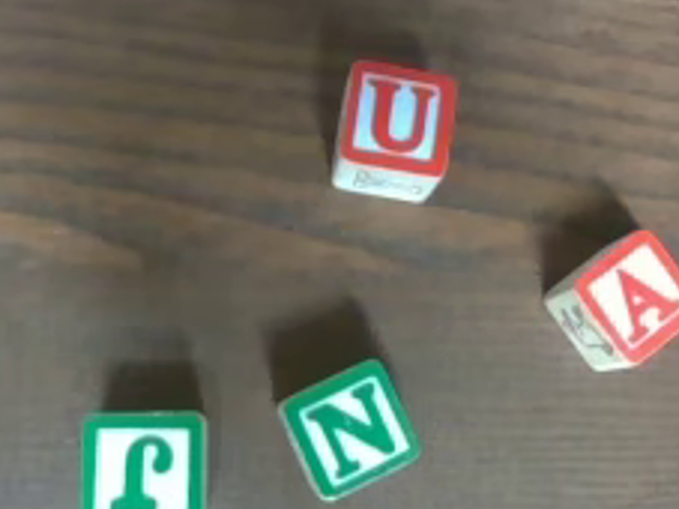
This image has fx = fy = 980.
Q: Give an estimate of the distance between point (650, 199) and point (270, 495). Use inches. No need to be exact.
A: 6
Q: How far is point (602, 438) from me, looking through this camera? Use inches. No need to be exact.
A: 12
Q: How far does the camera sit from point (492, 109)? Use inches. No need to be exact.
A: 12
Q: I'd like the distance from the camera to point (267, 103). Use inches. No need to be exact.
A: 12
